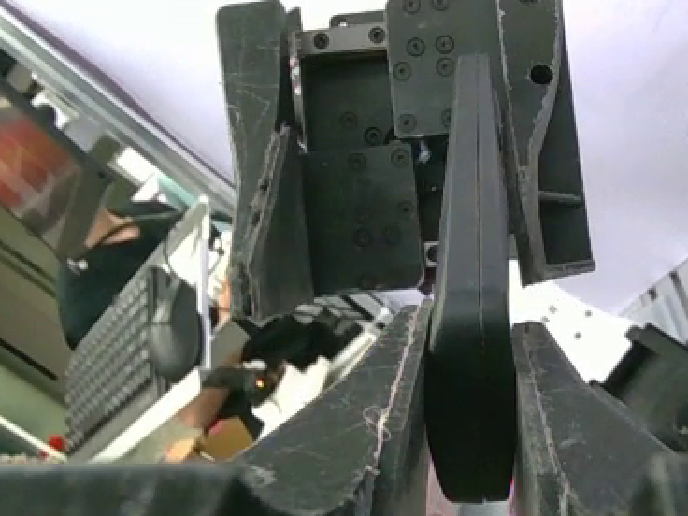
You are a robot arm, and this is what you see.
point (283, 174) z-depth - 24.0cm.
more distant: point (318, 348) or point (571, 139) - Point (318, 348).
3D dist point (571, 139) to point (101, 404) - 79.0cm.
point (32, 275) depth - 501.0cm.
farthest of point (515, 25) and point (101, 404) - Point (101, 404).
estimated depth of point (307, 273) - 24.8cm.
